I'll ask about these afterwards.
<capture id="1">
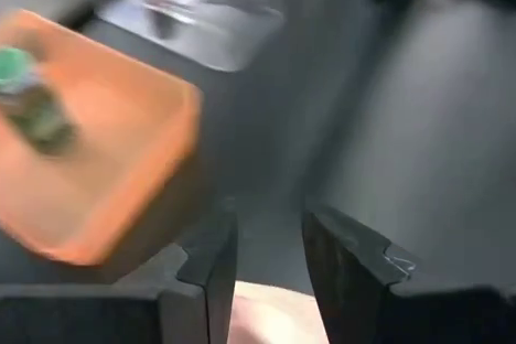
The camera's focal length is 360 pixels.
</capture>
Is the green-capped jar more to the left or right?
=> left
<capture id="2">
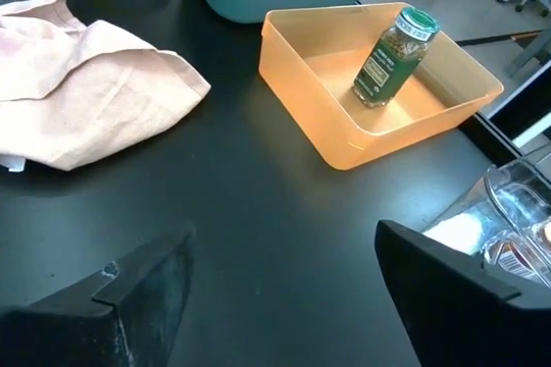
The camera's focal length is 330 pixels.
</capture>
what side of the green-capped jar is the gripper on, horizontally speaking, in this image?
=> left
